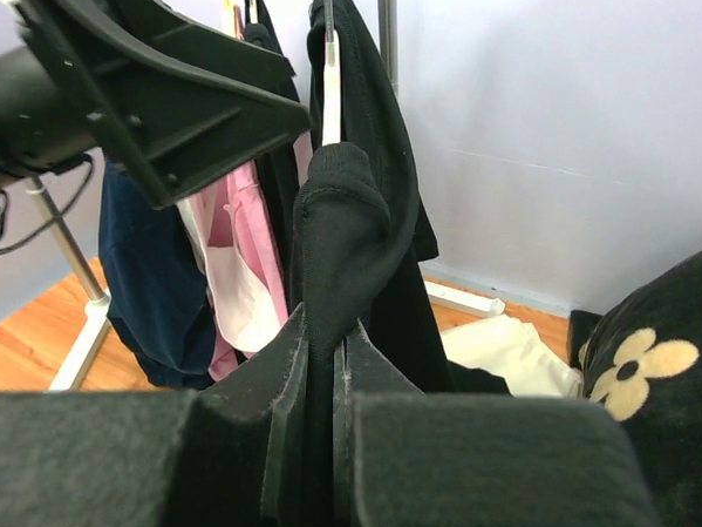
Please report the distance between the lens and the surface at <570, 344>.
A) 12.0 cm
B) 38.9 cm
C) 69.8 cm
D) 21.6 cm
C)
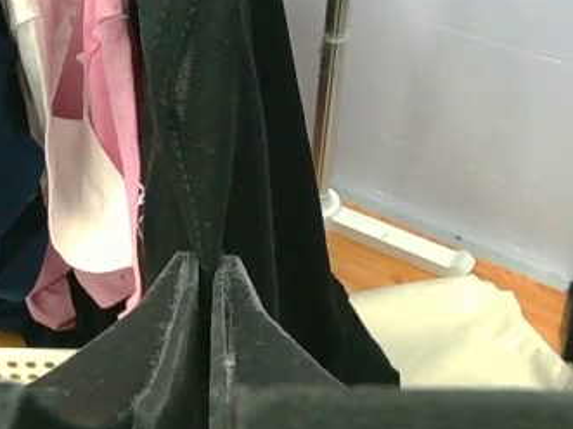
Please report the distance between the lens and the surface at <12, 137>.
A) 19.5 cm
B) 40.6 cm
B)
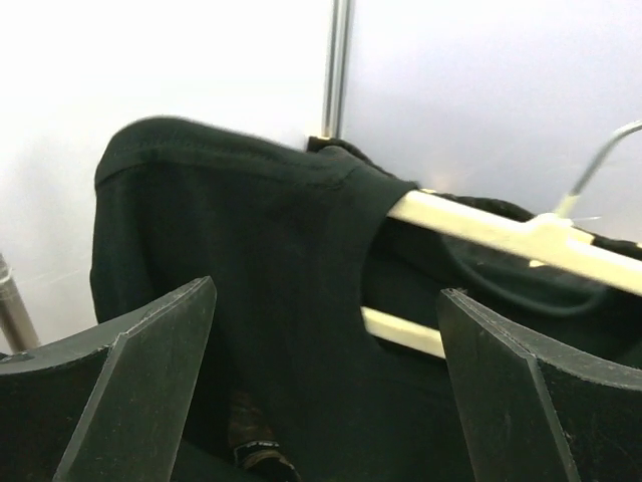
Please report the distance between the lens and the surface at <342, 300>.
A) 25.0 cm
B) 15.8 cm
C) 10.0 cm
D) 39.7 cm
B)
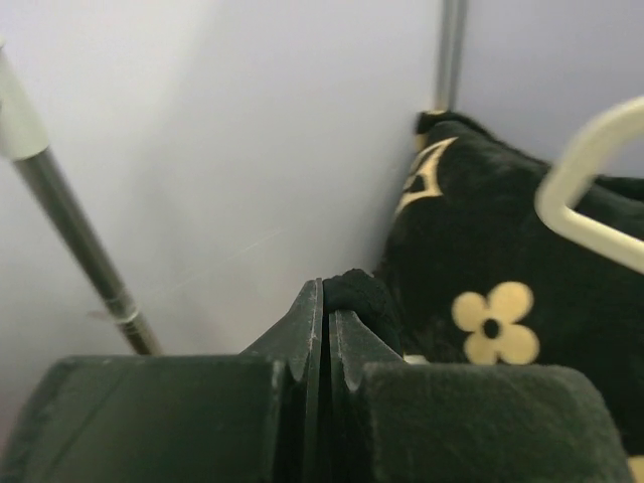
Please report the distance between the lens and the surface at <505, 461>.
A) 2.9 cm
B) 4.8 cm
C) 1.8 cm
A)
